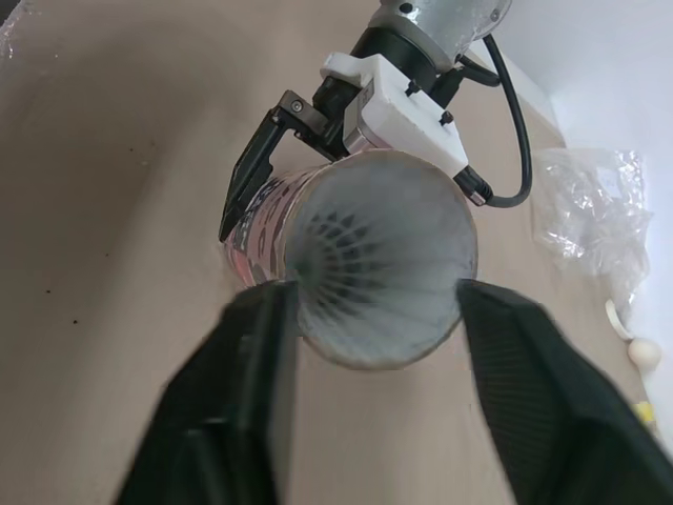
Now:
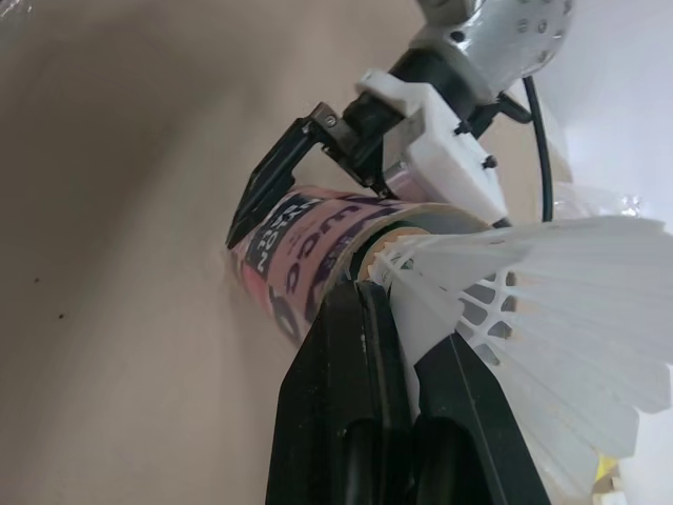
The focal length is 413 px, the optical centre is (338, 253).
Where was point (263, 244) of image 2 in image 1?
[244, 225]
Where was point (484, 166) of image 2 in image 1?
[441, 123]
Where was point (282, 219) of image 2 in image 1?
[258, 199]
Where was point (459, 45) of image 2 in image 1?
[408, 16]
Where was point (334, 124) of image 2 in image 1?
[301, 109]
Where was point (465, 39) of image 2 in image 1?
[413, 9]
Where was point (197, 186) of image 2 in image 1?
[186, 191]
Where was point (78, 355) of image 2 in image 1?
[92, 354]
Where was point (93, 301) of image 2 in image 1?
[100, 304]
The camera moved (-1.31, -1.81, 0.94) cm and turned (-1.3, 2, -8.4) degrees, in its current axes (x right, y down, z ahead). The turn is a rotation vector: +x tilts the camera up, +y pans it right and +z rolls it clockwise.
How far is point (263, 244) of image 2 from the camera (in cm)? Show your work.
Match in image 1: (244, 225)
Lens distortion: small
With the camera's turn undone = (244, 225) rotated by (1.3, -2, 8.4) degrees = (234, 201)
Disparity in y = 201 - 244 = -43 px
Pixels from centre = 201 - 253 = -52 px
Depth = (focal length · move down - pixels from centre · move ahead) / disparity = (413 · (-1.81) - (-52) · 0.94) / (-43) = (-747.53 - (-48.88)) / (-43) = -698.65 / (-43) = 16.2 cm
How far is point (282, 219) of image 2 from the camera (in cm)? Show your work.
Match in image 1: (258, 199)
Lens distortion: small
With the camera's turn undone = (258, 199) rotated by (1.3, -2, 8.4) degrees = (252, 177)
Disparity in y = 177 - 219 = -42 px
Pixels from centre = 177 - 253 = -76 px
Depth = (focal length · move down - pixels from centre · move ahead) / disparity = (413 · (-1.81) - (-76) · 0.94) / (-42) = (-747.53 - (-71.44)) / (-42) = -676.09 / (-42) = 16.1 cm
